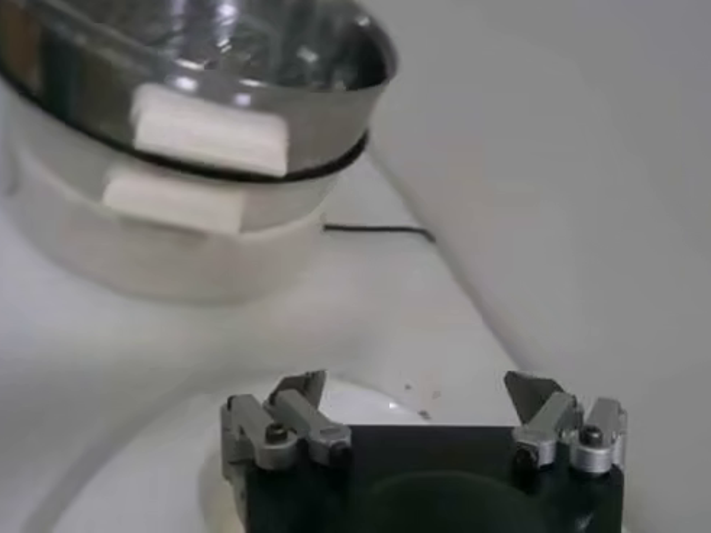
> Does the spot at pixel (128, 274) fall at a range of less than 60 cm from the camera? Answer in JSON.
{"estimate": true}
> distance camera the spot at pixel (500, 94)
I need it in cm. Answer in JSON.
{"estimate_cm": 55.7}
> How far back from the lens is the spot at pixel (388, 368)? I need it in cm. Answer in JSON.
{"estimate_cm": 44.0}
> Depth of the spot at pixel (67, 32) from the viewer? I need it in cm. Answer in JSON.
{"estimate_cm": 27.5}
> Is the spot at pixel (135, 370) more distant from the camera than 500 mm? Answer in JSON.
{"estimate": false}
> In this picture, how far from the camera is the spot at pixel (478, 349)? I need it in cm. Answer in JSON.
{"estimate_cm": 49.4}
